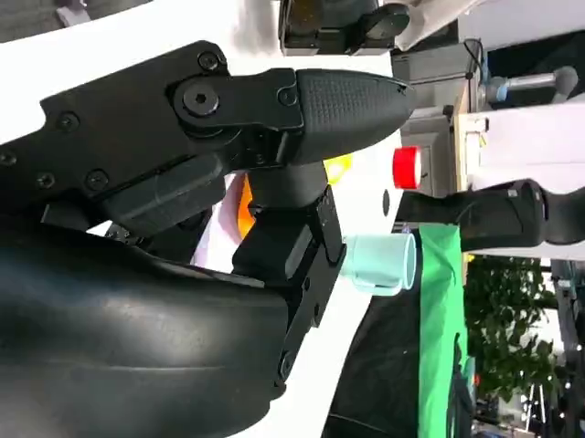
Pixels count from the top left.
**Question:** What's the distance to the mug located at (384,265) from the camera position, in m? Leave out the unit.
**Answer:** 0.48

**Question:** Distance of point (564,103) from camera < 0.9 m? (yes/no)
**Answer:** No

**Question:** Distance between point (420,411) and point (564,103) please
Measure in m. Leave out the unit.
**Answer:** 1.58

**Question:** What's the z-distance of point (511,276) from the camera, in m? Leave out the unit.
**Answer:** 3.44

**Question:** i need the depth for point (462,367)
Measure in m. Leave out the unit.
**Answer:** 1.27

